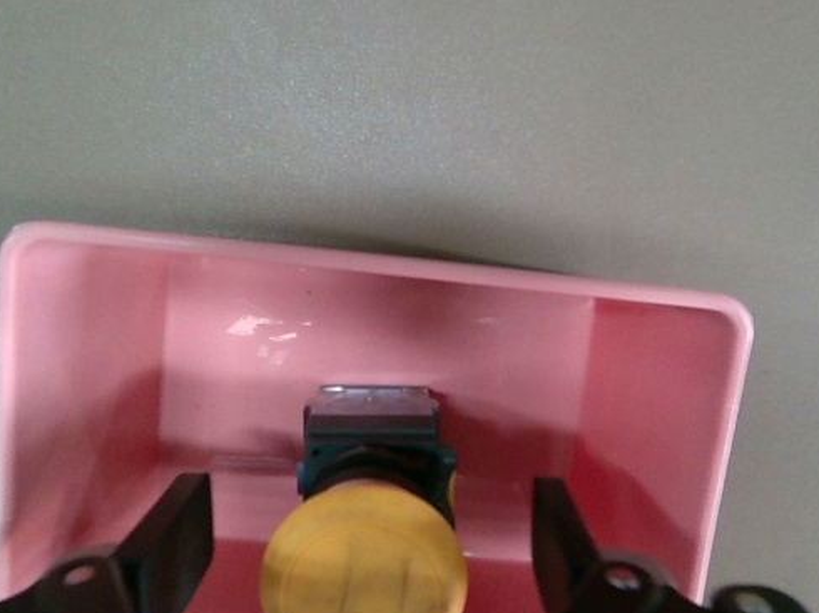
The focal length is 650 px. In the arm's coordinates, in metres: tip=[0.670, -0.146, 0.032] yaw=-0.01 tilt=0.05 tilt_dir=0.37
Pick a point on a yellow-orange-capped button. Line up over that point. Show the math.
Yellow-orange-capped button: at (365, 577)
Going straight down, the gripper lands at: (377, 501)
Error right in the picture ≈ -0.002 m
Error up in the picture ≈ 0.007 m, ignoring height (the point only appears below the landing spot because of the viewpoint)
Picture right, in the arm's axes = (cos(yaw), sin(yaw)) = (cos(-0.01), sin(-0.01)) = (1.000, -0.010)
Picture up, in the arm's axes = (-sin(yaw), cos(yaw)) = (0.010, 1.000)
Move = error right × picture right + error up × picture up = -0.002 × (1.000, -0.010) + 0.007 × (0.010, 1.000) = (-0.002, 0.007) m
New position = tip + move = (0.670, -0.146) + (-0.002, 0.007) = (0.668, -0.139) m
Distance to move = √((-0.002)² + 0.007²) = 0.007 m
Lined up to begin with (within 0.02 m)? 0.007 < 0.02, so yes
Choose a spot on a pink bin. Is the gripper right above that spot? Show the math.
Pink bin: at (635, 366)
Going straight down, the gripper lands at: (377, 501)
Error right in the picture ≈ 0.069 m
Error up in the picture ≈ 0.032 m
Picture right, in the arm's axes = (cos(yaw), sin(yaw)) = (cos(-0.01), sin(-0.01)) = (1.000, -0.010)
Picture up, in the arm's axes = (-sin(yaw), cos(yaw)) = (0.010, 1.000)
Move = error right × picture right + error up × picture up = 0.069 × (1.000, -0.010) + 0.032 × (0.010, 1.000) = (0.069, 0.031) m
New position = tip + move = (0.670, -0.146) + (0.069, 0.031) = (0.739, -0.115) m
Distance to move = √(0.069² + 0.031²) = 0.076 m
Lined up (within 0.02 m)? 0.076 ≥ 0.02, so no
